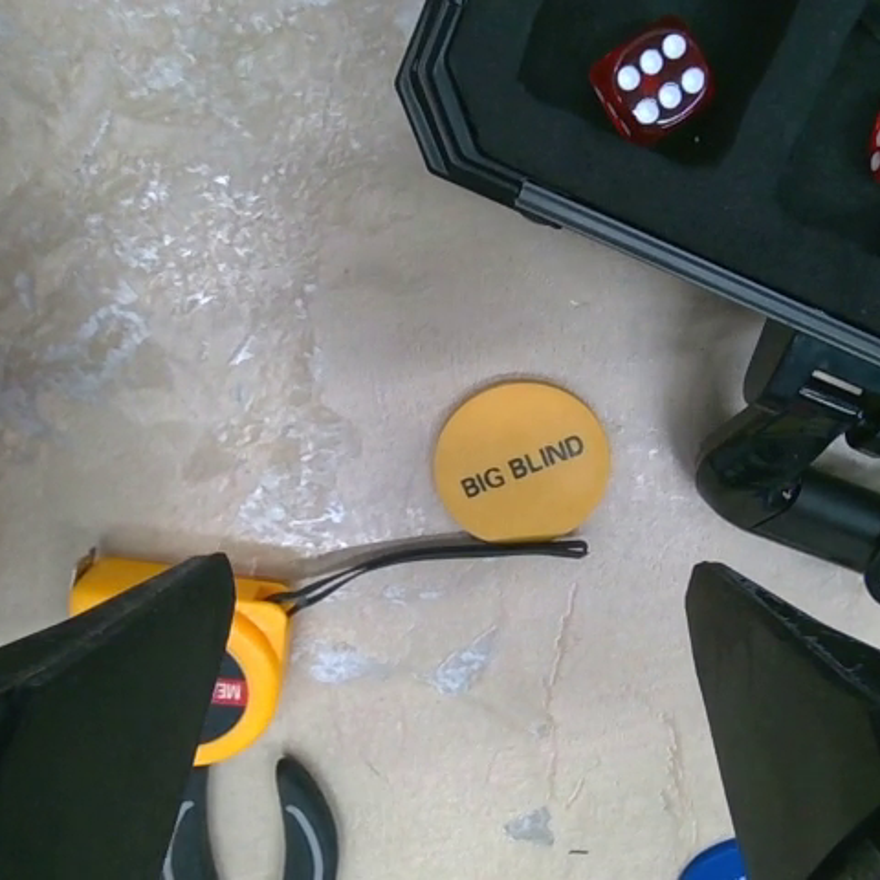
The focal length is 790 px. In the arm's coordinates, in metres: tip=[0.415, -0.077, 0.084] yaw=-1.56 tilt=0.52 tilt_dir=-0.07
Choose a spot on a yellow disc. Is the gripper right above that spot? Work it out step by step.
Yellow disc: pixel (523, 453)
Spot straight below the gripper: (456, 453)
Error right in the image ≈ 0.018 m
Error up in the image ≈ 0.000 m
Image right, in the arm's axes = (cos(yaw), sin(yaw)) = (cos(-1.56), sin(-1.56)) = (0.011, -1.000)
Image up, in the arm's axes = (-sin(yaw), cos(yaw)) = (1.000, 0.011)
Move = error right * image right + error up * image up = 0.018 * (0.011, -1.000) + 0.000 * (1.000, 0.011) = (0.000, -0.018) m
New position = tip + move = (0.415, -0.077) + (0.000, -0.018) = (0.415, -0.095) m
Distance to move = sqrt(0.000^2 + (-0.018)^2) = 0.018 m
Lined up (within 0.02 m)? 0.018 < 0.02, so yes
